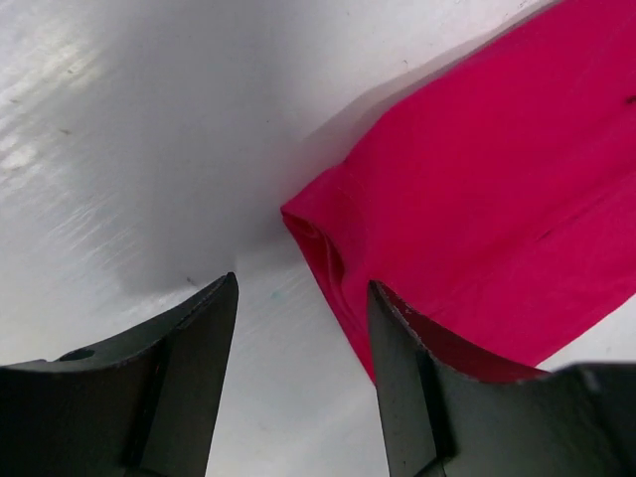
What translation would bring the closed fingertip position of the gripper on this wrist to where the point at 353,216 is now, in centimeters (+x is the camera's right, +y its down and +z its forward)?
(2.0, -2.8, 0.5)

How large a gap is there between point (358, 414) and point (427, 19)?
0.663 feet

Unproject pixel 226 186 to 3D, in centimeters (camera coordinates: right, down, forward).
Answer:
(-3.3, -2.0, 14.0)

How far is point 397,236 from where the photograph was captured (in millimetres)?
174

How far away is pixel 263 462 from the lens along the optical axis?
21.4cm

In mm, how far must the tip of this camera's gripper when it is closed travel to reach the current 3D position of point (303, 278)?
21

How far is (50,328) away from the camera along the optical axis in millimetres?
138

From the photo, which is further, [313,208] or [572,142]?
[572,142]

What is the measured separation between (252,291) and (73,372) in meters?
0.108

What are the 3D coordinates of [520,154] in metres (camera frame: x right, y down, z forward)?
(0.095, -0.041, 0.181)

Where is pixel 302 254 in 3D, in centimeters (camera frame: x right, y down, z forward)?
(-0.6, 0.6, 16.5)

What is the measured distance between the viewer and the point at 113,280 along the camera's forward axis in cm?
14.0

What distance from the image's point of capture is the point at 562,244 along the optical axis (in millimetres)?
222

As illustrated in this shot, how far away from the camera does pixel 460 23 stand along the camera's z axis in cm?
14.7

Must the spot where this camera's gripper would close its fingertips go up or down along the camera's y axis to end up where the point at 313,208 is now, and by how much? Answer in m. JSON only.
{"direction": "up", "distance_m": 0.030}

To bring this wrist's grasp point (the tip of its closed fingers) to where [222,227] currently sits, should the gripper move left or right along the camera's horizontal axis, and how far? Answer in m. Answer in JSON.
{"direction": "left", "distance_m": 0.030}

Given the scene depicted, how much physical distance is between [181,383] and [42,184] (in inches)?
3.09

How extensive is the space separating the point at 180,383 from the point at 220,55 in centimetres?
9.7

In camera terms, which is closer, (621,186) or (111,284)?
(111,284)

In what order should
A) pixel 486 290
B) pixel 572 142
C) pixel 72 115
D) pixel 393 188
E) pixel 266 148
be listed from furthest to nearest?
pixel 486 290, pixel 572 142, pixel 393 188, pixel 266 148, pixel 72 115

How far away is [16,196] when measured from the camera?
118 millimetres

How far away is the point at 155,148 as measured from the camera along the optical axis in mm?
126

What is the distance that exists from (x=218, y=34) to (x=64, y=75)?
0.046m

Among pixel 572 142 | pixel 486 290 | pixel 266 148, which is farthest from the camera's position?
pixel 486 290

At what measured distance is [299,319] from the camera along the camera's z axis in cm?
17.9

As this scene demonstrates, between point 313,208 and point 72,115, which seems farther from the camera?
point 313,208

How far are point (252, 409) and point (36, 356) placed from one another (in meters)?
0.098
